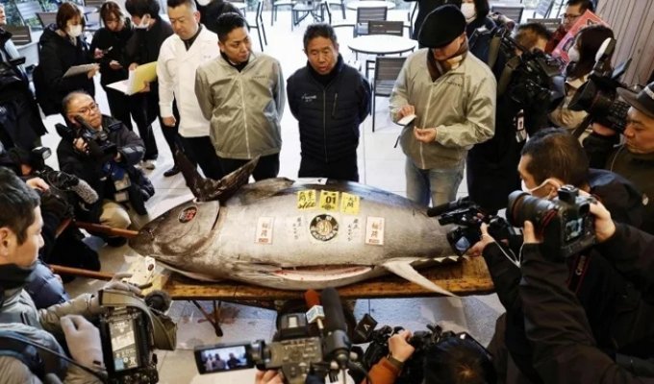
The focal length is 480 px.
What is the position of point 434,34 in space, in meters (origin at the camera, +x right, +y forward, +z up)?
(0.53, 2.39, 0.78)

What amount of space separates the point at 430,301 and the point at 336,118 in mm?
1211

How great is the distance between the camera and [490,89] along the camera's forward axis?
2.51m

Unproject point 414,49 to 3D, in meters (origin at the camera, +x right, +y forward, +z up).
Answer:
(1.06, 5.89, 1.74)

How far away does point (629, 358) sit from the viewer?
1470mm

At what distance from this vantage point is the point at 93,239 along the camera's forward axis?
11.6 feet

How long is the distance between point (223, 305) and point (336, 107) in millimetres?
1340

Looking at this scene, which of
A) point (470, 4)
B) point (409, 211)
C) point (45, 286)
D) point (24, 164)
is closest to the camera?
point (45, 286)

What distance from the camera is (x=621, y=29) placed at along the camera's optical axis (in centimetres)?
360

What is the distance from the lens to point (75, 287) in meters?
3.04

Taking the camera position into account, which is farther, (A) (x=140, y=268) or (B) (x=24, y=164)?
(B) (x=24, y=164)

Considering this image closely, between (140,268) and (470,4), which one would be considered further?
(470,4)

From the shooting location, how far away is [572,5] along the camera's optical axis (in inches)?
138

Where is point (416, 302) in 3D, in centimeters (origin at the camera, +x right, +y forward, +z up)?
(53, 285, -66)

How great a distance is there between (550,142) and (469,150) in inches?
57.5

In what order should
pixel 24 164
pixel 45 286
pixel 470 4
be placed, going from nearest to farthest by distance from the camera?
pixel 45 286 → pixel 24 164 → pixel 470 4

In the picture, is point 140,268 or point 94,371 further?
point 140,268

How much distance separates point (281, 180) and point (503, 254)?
4.15 feet

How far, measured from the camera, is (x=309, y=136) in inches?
114

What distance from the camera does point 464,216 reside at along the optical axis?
1867 millimetres

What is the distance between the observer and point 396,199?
2523 millimetres

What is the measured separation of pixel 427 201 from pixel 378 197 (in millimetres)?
762

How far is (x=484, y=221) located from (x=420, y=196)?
1259mm
